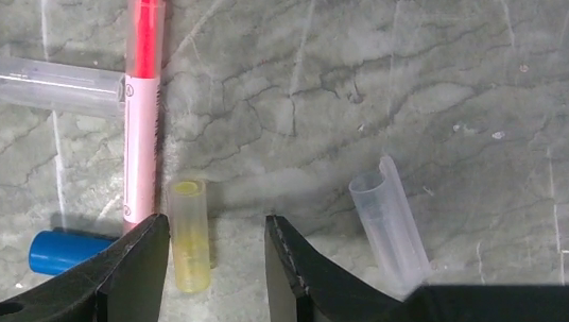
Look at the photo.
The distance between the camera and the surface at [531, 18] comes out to 12cm.
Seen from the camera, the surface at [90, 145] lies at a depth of 14cm.
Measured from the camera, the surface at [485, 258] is 15cm away.
